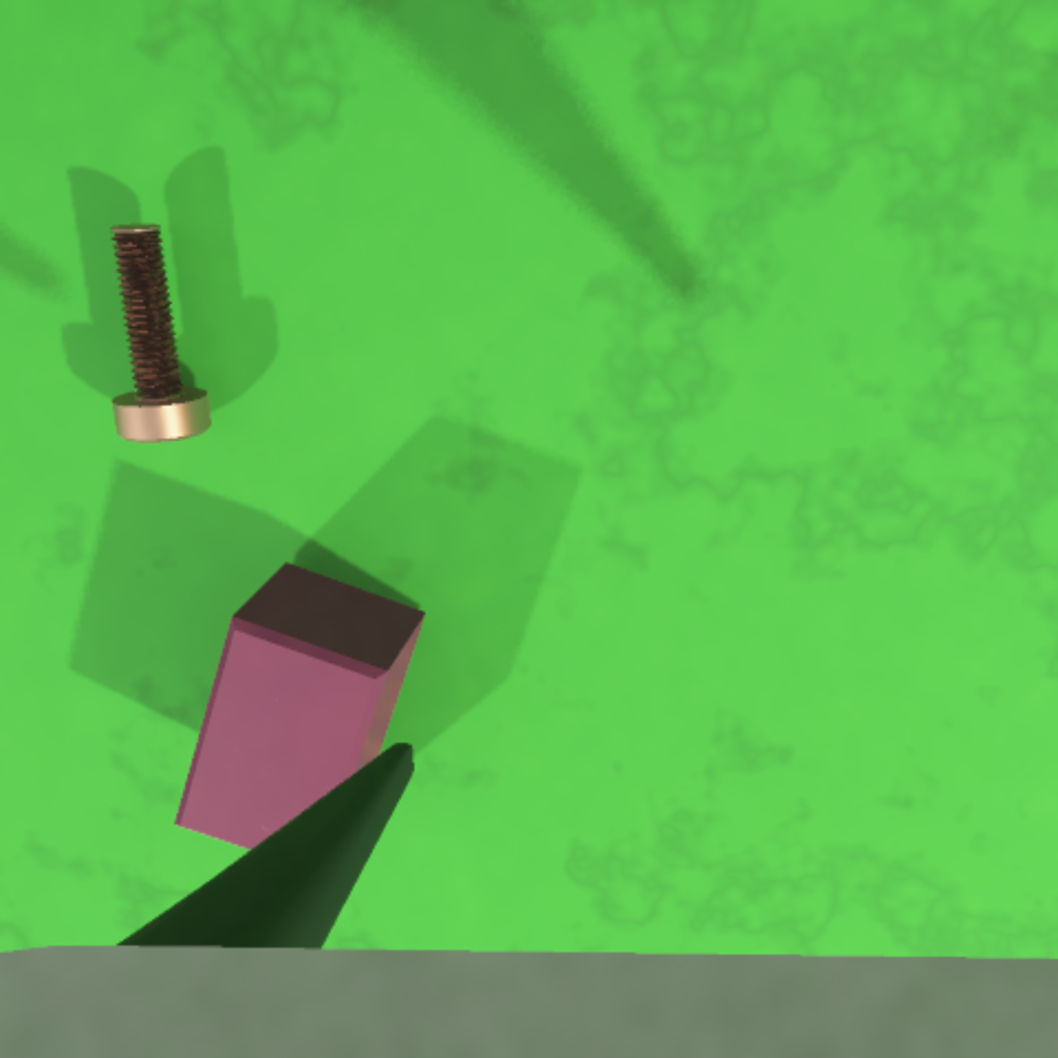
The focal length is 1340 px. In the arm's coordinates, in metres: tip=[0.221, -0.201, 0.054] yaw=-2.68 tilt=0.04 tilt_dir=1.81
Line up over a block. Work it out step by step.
Block: at (294, 702)
Going straight down, the gripper lands at: (762, 577)
Gap right in the image ≈ -0.077 m
Gap up in the image ≈ -0.013 m
Image right, in the arm's axes = (cos(yaw), sin(yaw)) = (cos(-2.68), sin(-2.68)) = (-0.895, -0.445)
Image up, in the arm's axes = (-sin(yaw), cos(yaw)) = (0.445, -0.895)
Move = gap right × image right + gap up × image up = -0.077 × (-0.895, -0.445) + (-0.013) × (0.445, -0.895) = (0.063, 0.046) m
Goal = tip + move = (0.221, -0.201) + (0.063, 0.046) = (0.284, -0.155) m
Distance to move = √(0.063² + 0.046²) = 0.078 m
Lined up already (within 0.02 m)? 0.078 ≥ 0.02, so no
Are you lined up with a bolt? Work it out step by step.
Bolt: at (153, 347)
Going straight down, the gripper lands at: (762, 577)
Gap right in the image ≈ -0.101 m
Gap up in the image ≈ 0.044 m
Image right, in the arm's axes = (cos(yaw), sin(yaw)) = (cos(-2.68), sin(-2.68)) = (-0.895, -0.445)
Image up, in the arm's axes = (-sin(yaw), cos(yaw)) = (0.445, -0.895)
Move = gap right × image right + gap up × image up = -0.101 × (-0.895, -0.445) + 0.044 × (0.445, -0.895) = (0.110, 0.006) m
Goal = tip + move = (0.221, -0.201) + (0.110, 0.006) = (0.331, -0.195) m
Distance to move = √(0.110² + 0.006²) = 0.110 m
Lined up (within 0.02 m)? 0.110 ≥ 0.02, so no
